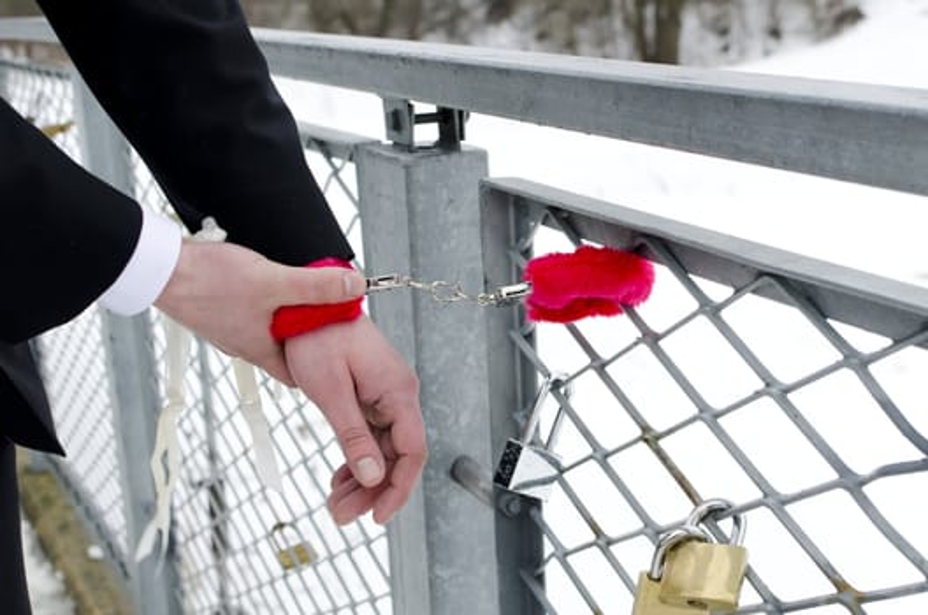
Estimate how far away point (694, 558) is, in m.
0.791
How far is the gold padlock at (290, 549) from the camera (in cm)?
172.1
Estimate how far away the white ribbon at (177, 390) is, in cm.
109.2
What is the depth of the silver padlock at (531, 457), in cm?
102.9
